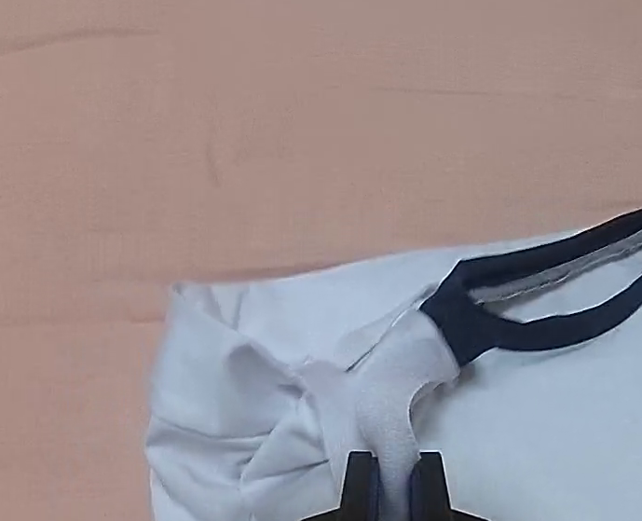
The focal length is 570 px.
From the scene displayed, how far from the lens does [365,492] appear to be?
0.09m

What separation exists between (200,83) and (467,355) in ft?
0.50

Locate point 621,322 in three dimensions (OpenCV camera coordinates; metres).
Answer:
(0.097, 0.018, 0.167)

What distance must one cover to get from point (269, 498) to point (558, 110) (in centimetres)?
20.4

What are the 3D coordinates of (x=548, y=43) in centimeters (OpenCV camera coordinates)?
(11.1, -11.2, 26.0)

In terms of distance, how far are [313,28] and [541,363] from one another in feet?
0.57

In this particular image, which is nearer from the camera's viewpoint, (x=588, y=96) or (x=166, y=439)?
(x=166, y=439)

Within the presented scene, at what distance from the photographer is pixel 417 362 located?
142 millimetres

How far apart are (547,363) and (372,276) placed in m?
0.06

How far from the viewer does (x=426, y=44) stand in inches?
9.77

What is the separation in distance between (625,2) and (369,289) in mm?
273

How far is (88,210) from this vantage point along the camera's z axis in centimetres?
19.6

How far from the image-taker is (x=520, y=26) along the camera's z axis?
0.26m

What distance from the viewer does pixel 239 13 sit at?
0.813 feet

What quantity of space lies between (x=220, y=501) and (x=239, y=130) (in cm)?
13.8

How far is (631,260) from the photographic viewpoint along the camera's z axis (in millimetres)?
176

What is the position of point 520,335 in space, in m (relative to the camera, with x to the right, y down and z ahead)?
(0.058, 0.021, 0.159)

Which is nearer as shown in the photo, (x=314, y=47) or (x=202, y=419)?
(x=202, y=419)

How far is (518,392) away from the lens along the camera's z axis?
15.8 cm

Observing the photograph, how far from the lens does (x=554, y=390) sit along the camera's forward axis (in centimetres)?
15.8
